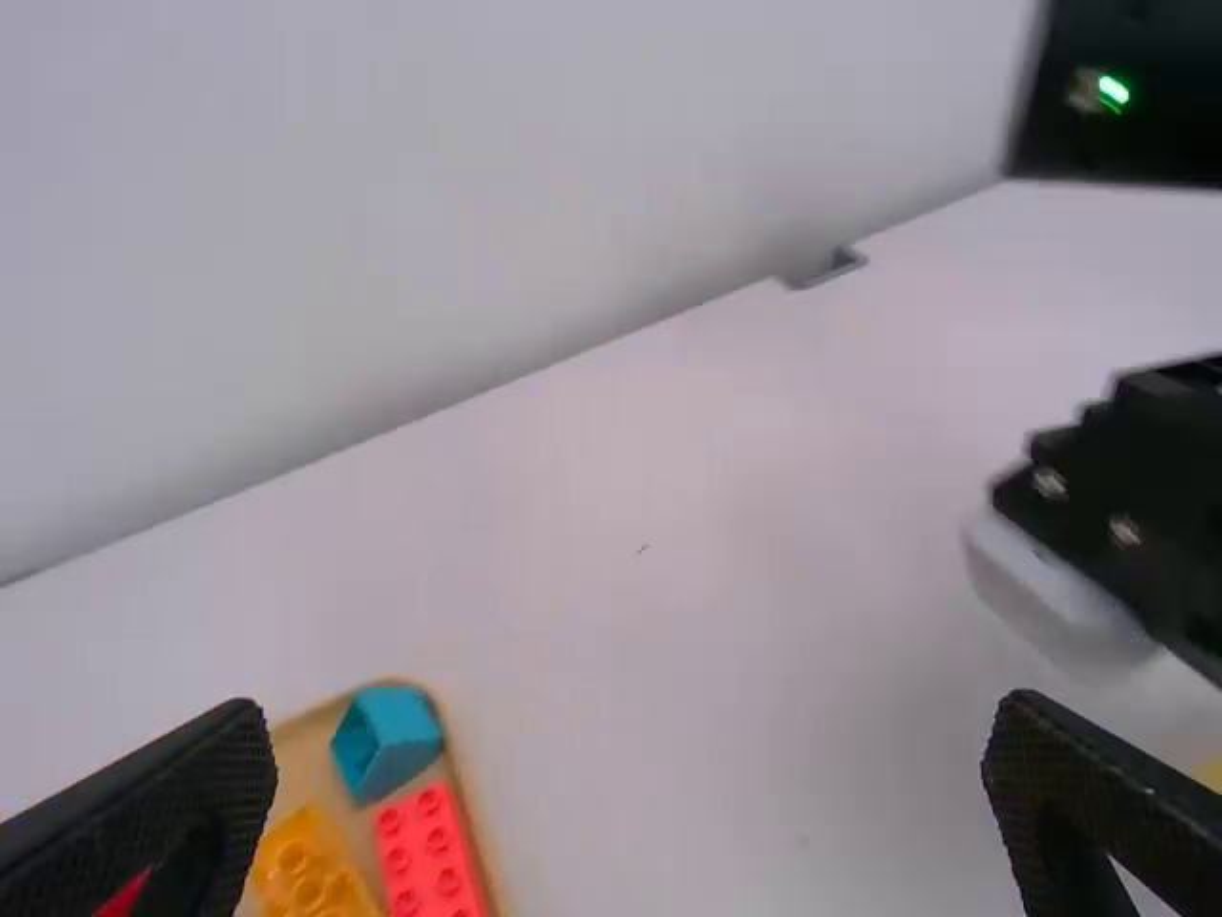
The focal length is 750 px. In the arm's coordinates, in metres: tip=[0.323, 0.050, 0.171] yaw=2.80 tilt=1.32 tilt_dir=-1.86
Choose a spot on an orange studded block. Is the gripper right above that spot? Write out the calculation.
Orange studded block: at (308, 866)
Where the gripper would land: below the picture
Offset right in the picture: about -0.158 m
Offset up in the picture: about 0.063 m
Picture right, in the arm's axes = (cos(yaw), sin(yaw)) = (cos(2.80), sin(2.80)) = (-0.942, 0.335)
Picture up, in the arm's axes = (-sin(yaw), cos(yaw)) = (-0.335, -0.942)
Move = offset right * picture right + offset up * picture up = -0.158 * (-0.942, 0.335) + 0.063 * (-0.335, -0.942) = (0.128, -0.112) m
Goal = tip + move = (0.323, 0.050) + (0.128, -0.112) = (0.451, -0.062) m
Distance to move = sqrt(0.128^2 + (-0.112)^2) = 0.170 m
Lined up (within 0.02 m)? 0.170 >= 0.02, so no
